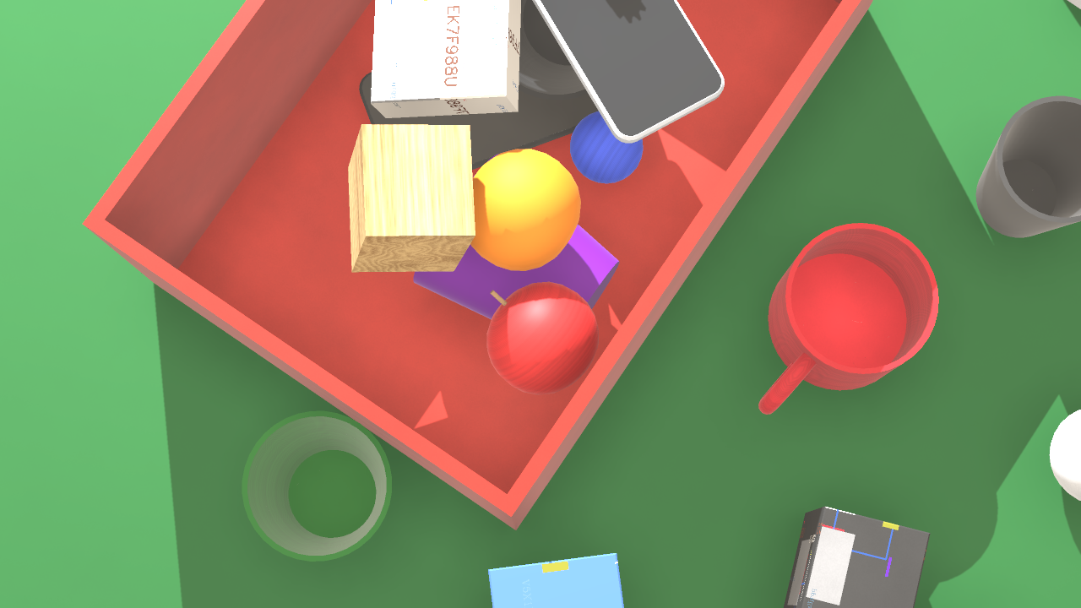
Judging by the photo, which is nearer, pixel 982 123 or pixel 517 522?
pixel 517 522

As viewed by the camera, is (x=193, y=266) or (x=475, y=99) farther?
(x=193, y=266)

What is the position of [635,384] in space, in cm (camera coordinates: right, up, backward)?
(5.6, -4.7, -107.1)

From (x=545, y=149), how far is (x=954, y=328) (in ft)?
0.867

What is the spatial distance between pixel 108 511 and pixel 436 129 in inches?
12.48

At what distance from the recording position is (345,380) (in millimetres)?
1069

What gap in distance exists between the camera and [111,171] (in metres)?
1.092

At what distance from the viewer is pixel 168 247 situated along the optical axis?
3.404 feet

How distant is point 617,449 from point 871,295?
175mm

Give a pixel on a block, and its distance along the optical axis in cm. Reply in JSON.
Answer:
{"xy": [410, 198], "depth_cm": 91.5}

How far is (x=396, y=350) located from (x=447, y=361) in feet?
0.100

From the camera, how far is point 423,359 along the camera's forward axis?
1.071 metres

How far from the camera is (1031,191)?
1.086m

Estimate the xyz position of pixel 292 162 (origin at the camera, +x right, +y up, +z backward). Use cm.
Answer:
(-14.8, 8.4, -109.0)

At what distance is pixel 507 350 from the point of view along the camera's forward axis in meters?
0.953

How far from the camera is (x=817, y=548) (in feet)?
3.217

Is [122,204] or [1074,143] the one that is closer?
[122,204]

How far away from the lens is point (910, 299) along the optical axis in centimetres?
105.6
